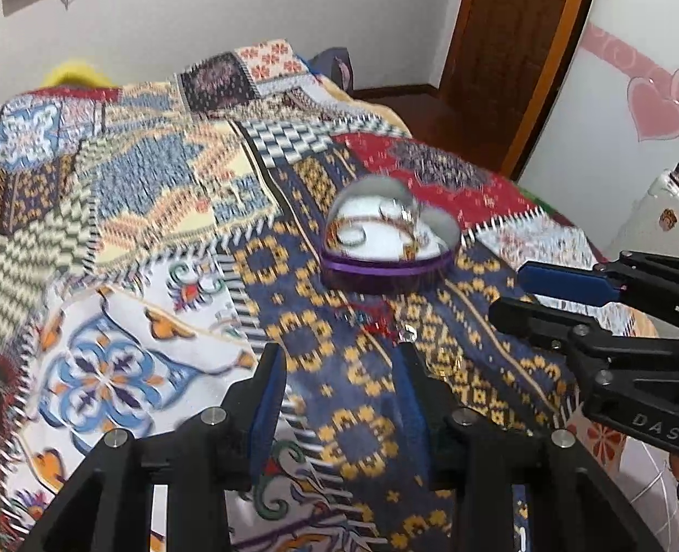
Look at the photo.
(1) What is the depth value of the brown door located at column 515, row 24? Give it in m.
Solution: 1.232 m
(2) Estimate the distance from the camera to the patchwork bedspread located at column 132, row 199. Give it in m.
Solution: 0.268 m
(3) Range to the heart-shaped purple tin located at column 388, row 249? Give it in m.
Solution: 0.228 m
(4) what is distance of the point at column 213, row 243 to the camera
Give it in m.
Solution: 0.253 m
(5) Determine whether the point at column 52, row 251 is positioned at a distance of less than 0.1 m from the camera. True or false?
Solution: false
(6) From the camera, how far is the point at column 282, row 455? Give it in m.
Solution: 0.145 m
